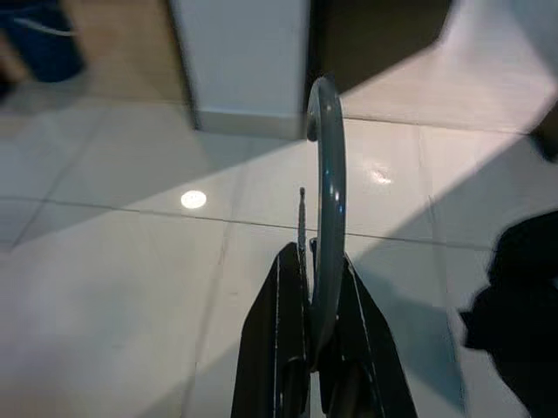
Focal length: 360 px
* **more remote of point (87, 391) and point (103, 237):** point (103, 237)
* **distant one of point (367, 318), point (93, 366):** point (93, 366)
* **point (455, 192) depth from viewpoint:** 99.9 centimeters
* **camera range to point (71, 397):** 77.0 centimeters
